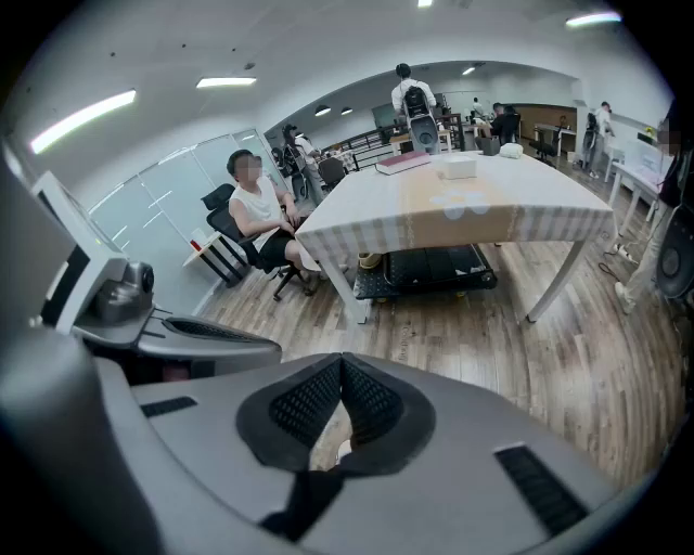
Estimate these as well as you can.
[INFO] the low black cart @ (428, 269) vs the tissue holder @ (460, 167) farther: low black cart
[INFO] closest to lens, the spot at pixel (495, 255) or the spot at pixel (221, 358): spot at pixel (221, 358)
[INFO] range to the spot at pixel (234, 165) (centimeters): 84
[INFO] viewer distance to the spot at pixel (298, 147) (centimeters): 185
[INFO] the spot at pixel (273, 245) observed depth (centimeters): 115
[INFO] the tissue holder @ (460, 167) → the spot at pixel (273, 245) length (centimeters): 120
